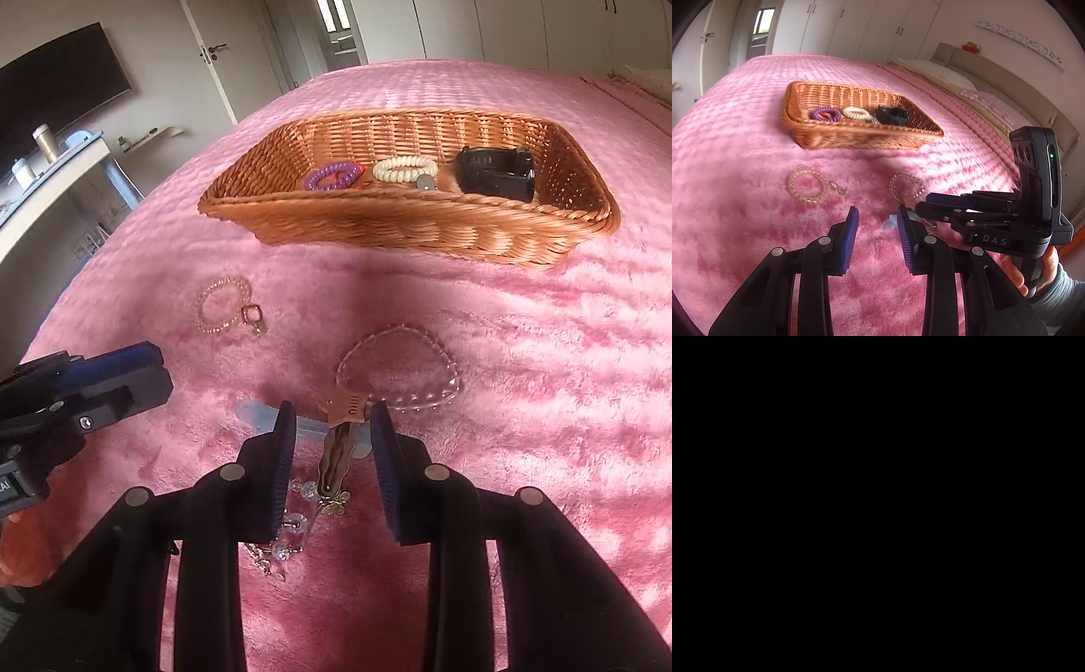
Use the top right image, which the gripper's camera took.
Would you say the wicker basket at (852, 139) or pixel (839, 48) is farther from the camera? Farther: pixel (839, 48)
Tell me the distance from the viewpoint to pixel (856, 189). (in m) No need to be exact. Roughly 0.20 meters.
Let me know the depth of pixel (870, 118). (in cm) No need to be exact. It's 29 centimeters away.
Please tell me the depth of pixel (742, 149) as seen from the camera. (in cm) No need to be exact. 17 centimeters or so.
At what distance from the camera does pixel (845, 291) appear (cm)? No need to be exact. Pixel (845, 291) sits about 11 centimeters away.
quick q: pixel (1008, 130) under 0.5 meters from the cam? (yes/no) no
